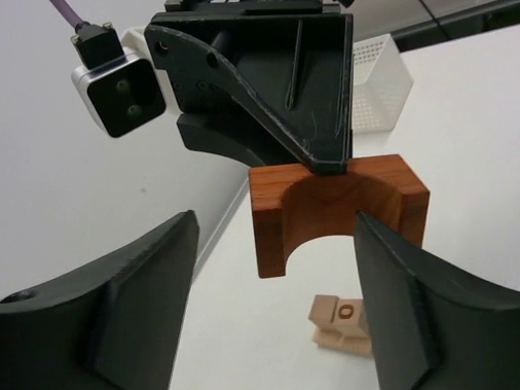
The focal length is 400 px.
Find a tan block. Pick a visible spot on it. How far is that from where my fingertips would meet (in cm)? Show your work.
Where the fingertips would meet: pixel (273, 224), depth ≈ 14.9 cm
Tan block: pixel (350, 322), depth ≈ 41.0 cm
Forward = object depth - fingertip depth = 41.0 - 14.9 = 26.1 cm
Right of the fingertips ≈ 6.7 cm
Down from the fingertips ≈ 13.3 cm
Straight-line distance = sqrt(forward^2 + right^2 + down^2) = sqrt(26.1^2 + 6.7^2 + 13.3^2) = 30.0 cm
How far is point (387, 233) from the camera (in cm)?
12.1
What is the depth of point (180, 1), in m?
0.20
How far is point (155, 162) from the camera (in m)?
0.71
